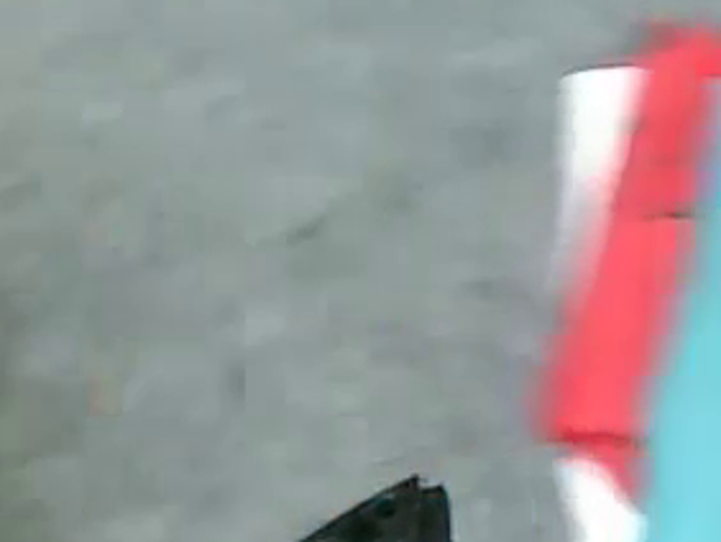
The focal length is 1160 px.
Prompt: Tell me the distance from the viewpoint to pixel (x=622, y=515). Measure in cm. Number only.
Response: 26.9

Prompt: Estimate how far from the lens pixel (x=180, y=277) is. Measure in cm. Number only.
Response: 30.3

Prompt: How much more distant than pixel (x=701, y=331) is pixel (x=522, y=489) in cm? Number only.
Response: 5.2

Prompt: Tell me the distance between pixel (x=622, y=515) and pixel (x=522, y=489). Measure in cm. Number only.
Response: 3.3

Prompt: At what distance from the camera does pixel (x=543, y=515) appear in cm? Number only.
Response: 29.4

